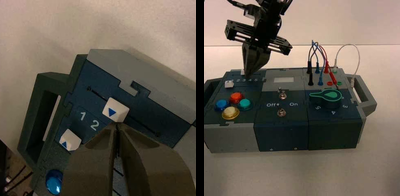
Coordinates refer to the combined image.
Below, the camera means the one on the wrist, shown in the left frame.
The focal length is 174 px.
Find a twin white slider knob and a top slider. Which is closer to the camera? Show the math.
Twin white slider knob: pixel (70, 140), depth ≈ 17.3 cm
Top slider: pixel (115, 110), depth ≈ 14.1 cm
Depths: 14.1 < 17.3
Answer: top slider
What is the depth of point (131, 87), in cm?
14.2
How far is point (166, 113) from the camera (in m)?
0.134
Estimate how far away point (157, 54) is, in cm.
21.1
